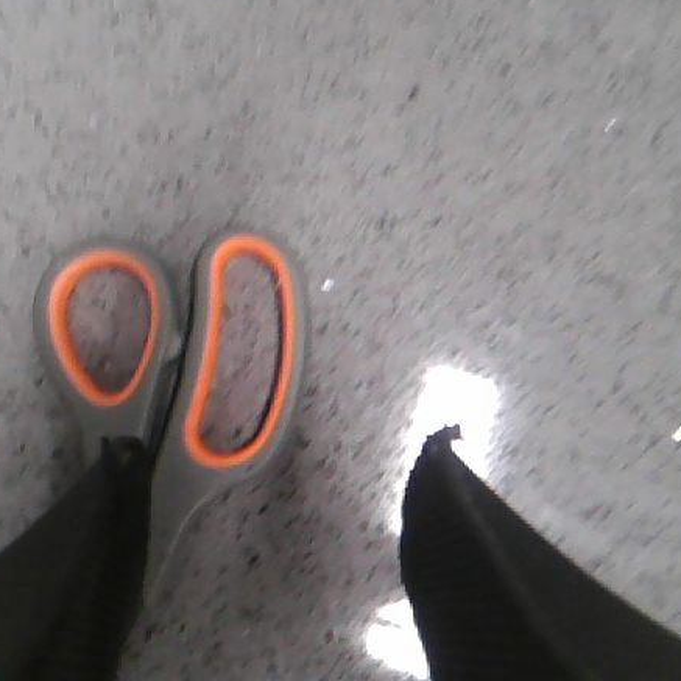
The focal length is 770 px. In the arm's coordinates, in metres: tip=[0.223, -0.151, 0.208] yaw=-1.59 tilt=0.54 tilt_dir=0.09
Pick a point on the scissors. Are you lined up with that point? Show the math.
Scissors: pixel (159, 409)
Where the gripper would land: (289, 458)
Gap right in the picture ≈ -0.037 m
Gap up in the picture ≈ 0.012 m
Picture right, in the arm's axes = (cos(yaw), sin(yaw)) = (cos(-1.59), sin(-1.59)) = (-0.019, -1.000)
Picture up, in the arm's axes = (-sin(yaw), cos(yaw)) = (1.000, -0.019)
Move = gap right × picture right + gap up × picture up = -0.037 × (-0.019, -1.000) + 0.012 × (1.000, -0.019) = (0.013, 0.037) m
Goal = tip + move = (0.223, -0.151) + (0.013, 0.037) = (0.236, -0.114) m
Length of the move = √(0.013² + 0.037²) = 0.039 m
Lined up (within 0.02 m)? 0.039 ≥ 0.02, so no
